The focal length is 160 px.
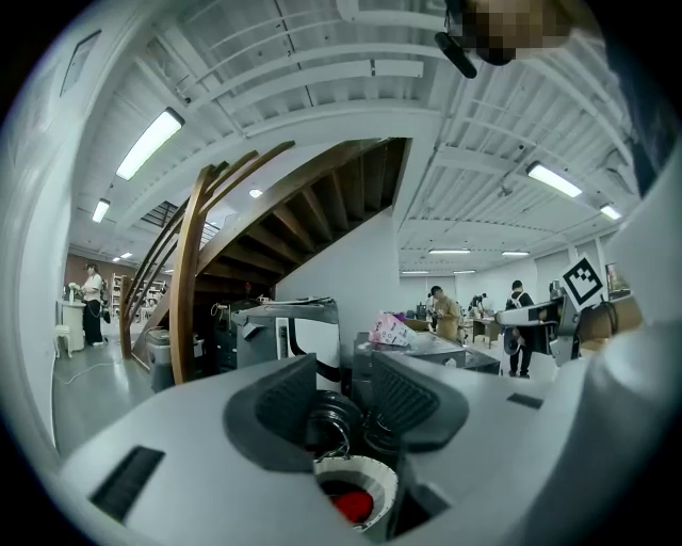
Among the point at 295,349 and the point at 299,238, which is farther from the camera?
the point at 299,238

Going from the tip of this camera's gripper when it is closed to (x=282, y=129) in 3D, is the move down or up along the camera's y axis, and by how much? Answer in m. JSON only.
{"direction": "up", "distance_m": 1.163}

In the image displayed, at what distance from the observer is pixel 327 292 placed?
2216 millimetres

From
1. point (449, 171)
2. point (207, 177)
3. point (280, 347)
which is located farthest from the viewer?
point (449, 171)

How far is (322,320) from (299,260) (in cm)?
146.0

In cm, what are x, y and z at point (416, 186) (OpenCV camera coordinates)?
(84.7, -100.5, 161.8)

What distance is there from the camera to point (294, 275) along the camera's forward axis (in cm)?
230.3

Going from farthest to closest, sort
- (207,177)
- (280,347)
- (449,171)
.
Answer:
(449,171), (207,177), (280,347)

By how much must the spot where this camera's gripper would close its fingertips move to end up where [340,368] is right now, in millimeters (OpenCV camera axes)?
(-21, 584, 873)

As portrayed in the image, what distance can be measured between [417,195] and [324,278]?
1.651 metres

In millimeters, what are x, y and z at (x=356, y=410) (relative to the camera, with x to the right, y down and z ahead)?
(67, 653, 628)

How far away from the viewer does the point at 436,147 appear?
106.8 centimetres

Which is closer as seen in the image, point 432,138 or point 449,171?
point 432,138

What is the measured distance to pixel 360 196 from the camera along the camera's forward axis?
1707 millimetres

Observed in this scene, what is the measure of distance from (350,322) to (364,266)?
811mm

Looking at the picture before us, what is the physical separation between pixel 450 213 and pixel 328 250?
228.7cm

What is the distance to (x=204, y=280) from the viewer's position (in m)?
1.367

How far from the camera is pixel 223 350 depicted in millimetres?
1427

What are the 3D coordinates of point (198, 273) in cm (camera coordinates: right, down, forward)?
(-125.1, 0.1, 112.5)

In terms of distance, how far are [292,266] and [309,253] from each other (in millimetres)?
316

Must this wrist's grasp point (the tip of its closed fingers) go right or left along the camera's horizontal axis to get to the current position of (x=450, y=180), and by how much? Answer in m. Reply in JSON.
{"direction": "right", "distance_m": 1.416}

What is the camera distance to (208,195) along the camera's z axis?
117.5 centimetres

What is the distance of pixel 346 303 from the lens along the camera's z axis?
7.137ft

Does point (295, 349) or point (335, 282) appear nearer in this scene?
point (295, 349)

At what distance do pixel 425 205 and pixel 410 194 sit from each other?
2.525ft

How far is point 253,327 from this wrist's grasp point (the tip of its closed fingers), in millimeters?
954

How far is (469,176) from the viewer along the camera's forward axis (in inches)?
61.07
